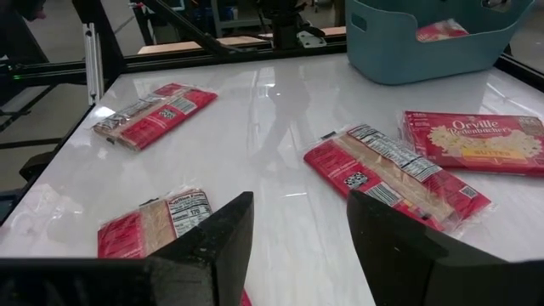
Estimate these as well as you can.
* **the teal basket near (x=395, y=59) distance along gripper axis:** 347 mm
* **the teal basket L/R of the jaws:** Right
* **lateral correction for the barcode near (x=380, y=191):** Right by 95 mm
* **the red popcorn bag near (x=477, y=143) left-right relation to gripper:** Right
* **fingertips to the red popcorn bag near (x=477, y=143) along approach axis:** 204 mm
* **Wrist image vertical direction from the gripper's centerline for the teal basket:** Up
